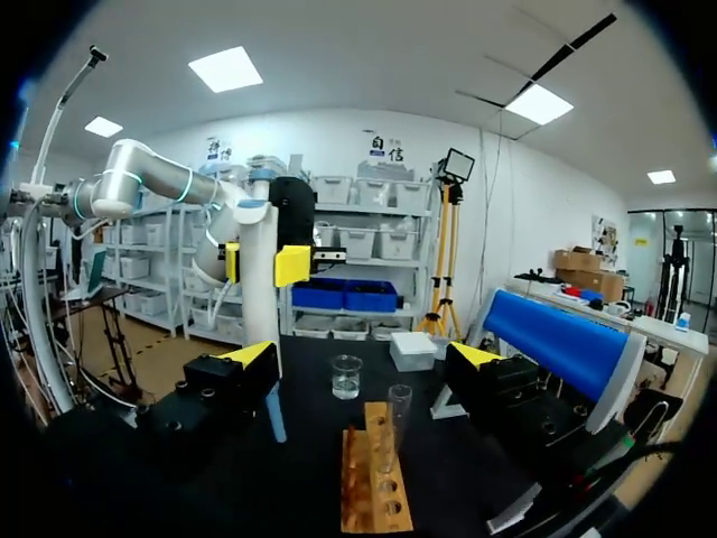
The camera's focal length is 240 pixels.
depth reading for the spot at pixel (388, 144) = 2.34 m
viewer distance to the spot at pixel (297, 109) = 2.26 m
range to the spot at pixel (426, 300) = 1.93 m
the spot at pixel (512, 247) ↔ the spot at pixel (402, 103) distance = 2.11 m
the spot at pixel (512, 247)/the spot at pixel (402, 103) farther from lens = The spot at pixel (512, 247)
